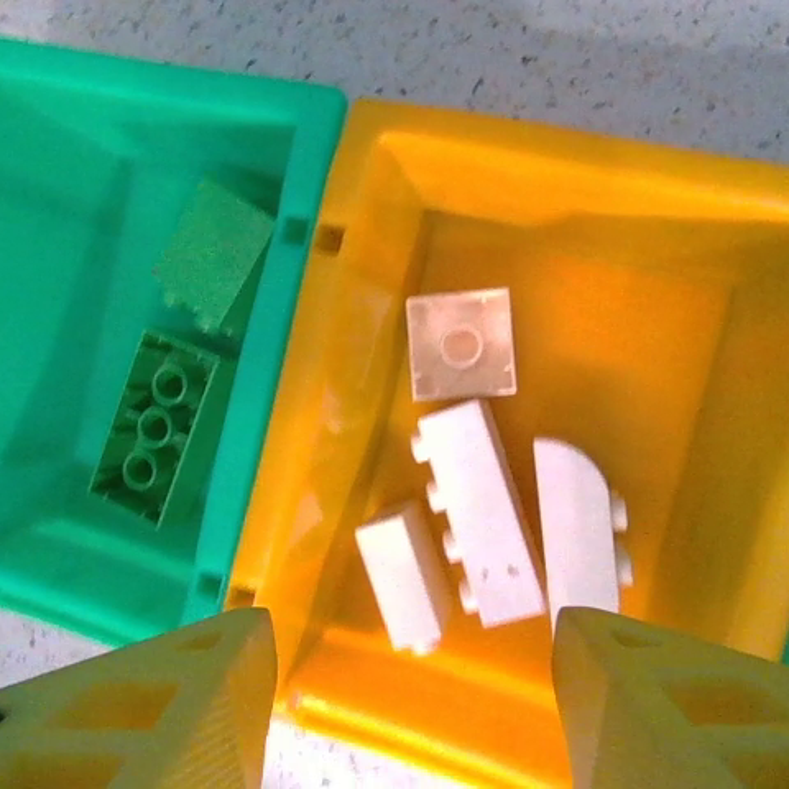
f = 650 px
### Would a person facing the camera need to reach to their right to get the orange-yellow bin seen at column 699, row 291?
No

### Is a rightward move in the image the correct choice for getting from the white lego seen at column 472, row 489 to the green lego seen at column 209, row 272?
No

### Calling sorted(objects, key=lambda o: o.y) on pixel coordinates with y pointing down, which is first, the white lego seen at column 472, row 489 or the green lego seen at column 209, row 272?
The green lego

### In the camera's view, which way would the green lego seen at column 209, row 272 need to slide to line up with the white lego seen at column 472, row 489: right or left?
Right

